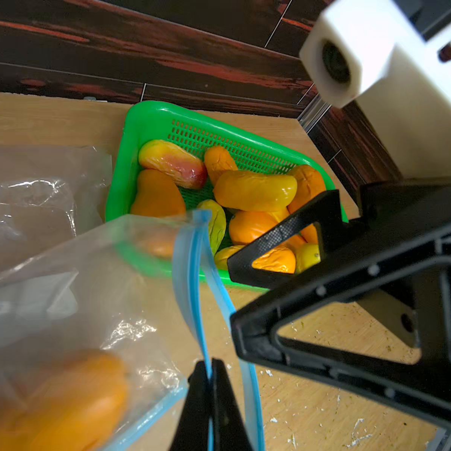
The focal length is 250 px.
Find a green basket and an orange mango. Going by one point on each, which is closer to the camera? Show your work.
Green basket: at (154, 119), depth: about 38.1 cm
Orange mango: at (159, 201), depth: about 31.6 cm
Comparison: 31.6 < 38.1
Answer: orange mango
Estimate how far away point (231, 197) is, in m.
0.38
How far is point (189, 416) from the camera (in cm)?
6.8
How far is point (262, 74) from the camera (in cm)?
58.2
